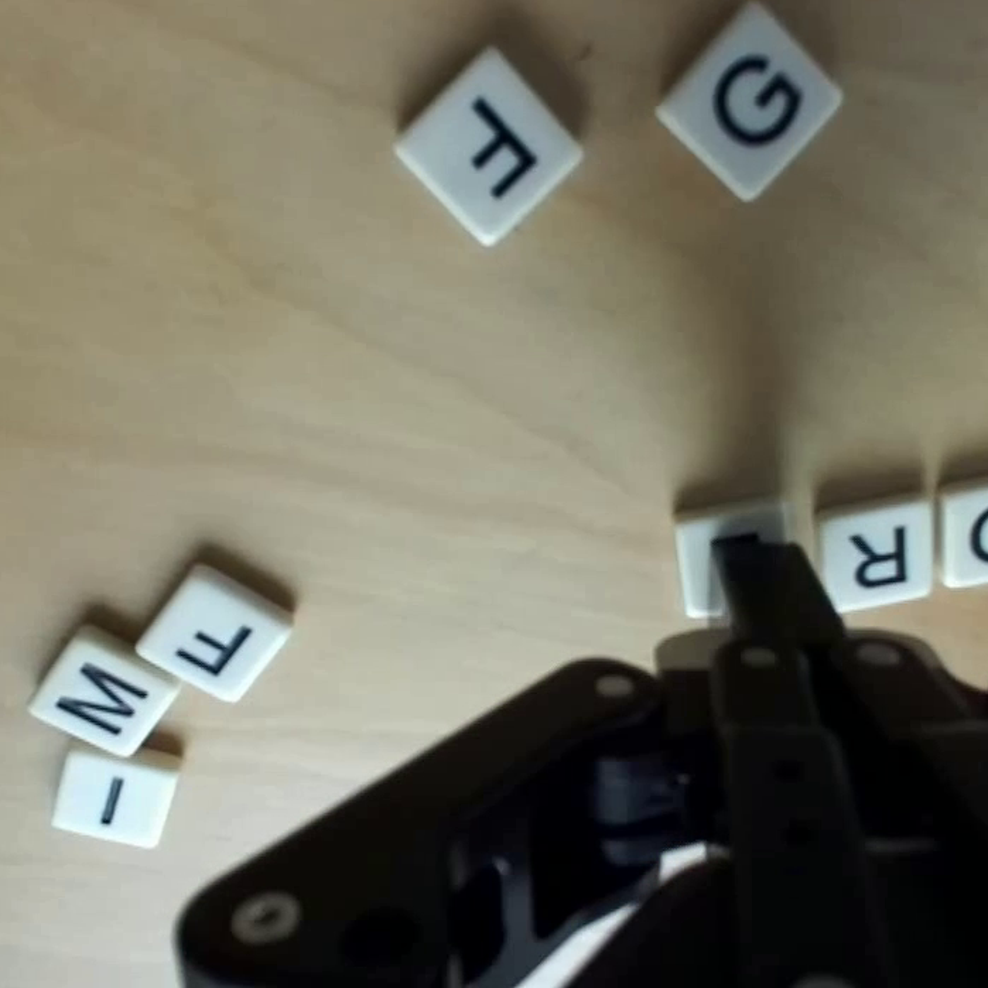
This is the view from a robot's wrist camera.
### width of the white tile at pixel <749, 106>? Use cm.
1.9

